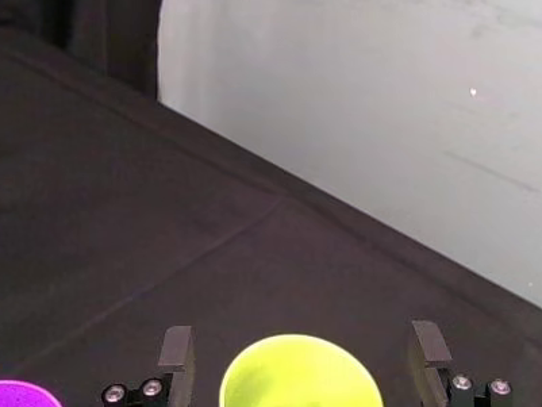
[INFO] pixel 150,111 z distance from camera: 23.6 in.
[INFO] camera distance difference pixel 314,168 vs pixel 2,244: 17.8 in.
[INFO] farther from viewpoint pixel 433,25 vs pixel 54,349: Pixel 433,25.
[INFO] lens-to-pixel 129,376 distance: 12.6 in.
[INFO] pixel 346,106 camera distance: 29.9 in.
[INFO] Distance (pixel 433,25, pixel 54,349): 21.2 in.
